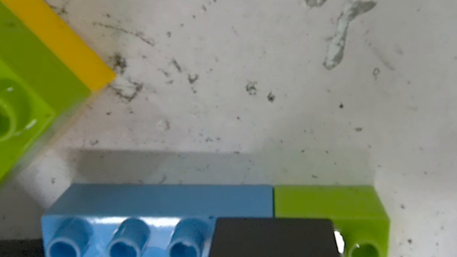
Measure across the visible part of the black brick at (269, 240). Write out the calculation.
Real size ≈ 3.0 cm
Opposite edges: (212, 240), (337, 242)
Size in the image = sqrt((337 - 212)^2 + (242 - 240)^2) = 125 px
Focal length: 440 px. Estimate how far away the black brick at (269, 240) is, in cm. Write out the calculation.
Distance = focal length * real size / size in the image = 440 * 3.0 / 125 = 10.6 cm
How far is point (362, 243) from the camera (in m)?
0.12
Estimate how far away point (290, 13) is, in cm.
12.5
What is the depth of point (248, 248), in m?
0.10
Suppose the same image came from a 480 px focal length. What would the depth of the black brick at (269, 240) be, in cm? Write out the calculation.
Distance = focal length * real size / size in the image = 480 * 3.0 / 125 = 11.5 cm
